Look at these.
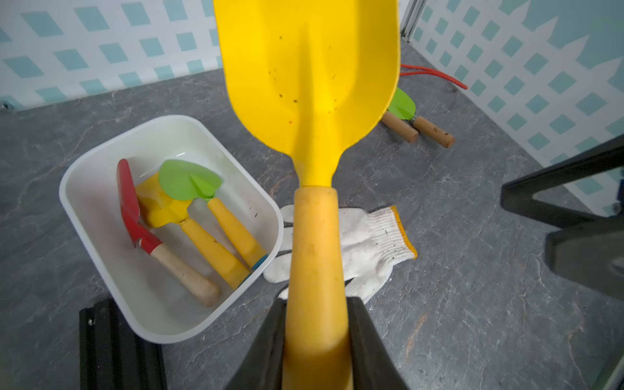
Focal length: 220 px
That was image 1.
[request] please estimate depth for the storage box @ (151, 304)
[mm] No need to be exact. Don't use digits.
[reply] Two hundred twenty-eight millimetres
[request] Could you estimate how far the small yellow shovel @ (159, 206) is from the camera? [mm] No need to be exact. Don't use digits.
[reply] Two hundred seventy-seven millimetres
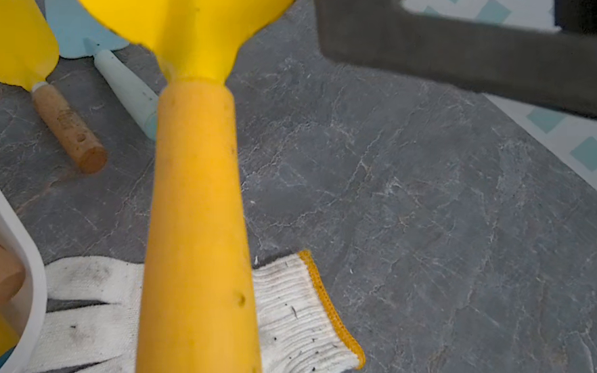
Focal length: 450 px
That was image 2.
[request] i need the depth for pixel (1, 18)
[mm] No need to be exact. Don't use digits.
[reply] Three hundred twenty-four millimetres
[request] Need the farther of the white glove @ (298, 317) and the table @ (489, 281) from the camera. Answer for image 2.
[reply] The table
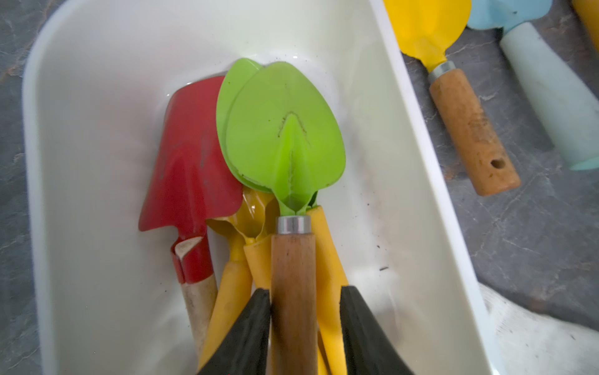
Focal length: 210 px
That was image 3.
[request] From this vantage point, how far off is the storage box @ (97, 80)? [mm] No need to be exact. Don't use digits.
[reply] One hundred fourteen millimetres
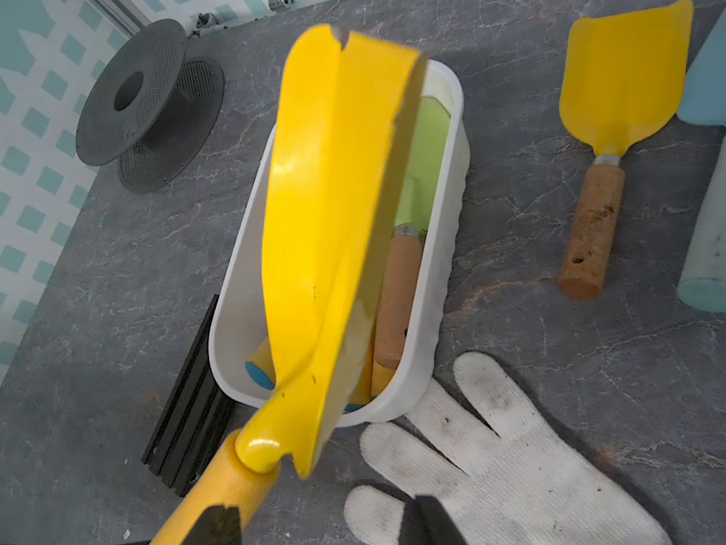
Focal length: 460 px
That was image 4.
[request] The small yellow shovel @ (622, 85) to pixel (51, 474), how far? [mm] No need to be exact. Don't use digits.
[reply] Six hundred eleven millimetres
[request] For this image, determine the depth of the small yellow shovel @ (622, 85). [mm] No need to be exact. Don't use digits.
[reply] Three hundred twenty-one millimetres
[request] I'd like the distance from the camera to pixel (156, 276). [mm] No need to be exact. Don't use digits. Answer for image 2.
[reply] Eighty-one millimetres
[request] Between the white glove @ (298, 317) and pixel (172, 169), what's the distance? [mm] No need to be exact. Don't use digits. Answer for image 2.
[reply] Two hundred twenty millimetres
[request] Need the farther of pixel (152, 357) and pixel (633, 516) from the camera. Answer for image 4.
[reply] Pixel (152, 357)
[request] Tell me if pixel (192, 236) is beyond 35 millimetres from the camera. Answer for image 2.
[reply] Yep
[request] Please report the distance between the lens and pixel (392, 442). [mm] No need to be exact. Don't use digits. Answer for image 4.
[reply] Three hundred six millimetres
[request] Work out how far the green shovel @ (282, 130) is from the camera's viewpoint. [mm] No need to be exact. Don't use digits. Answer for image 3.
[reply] One hundred fifteen millimetres
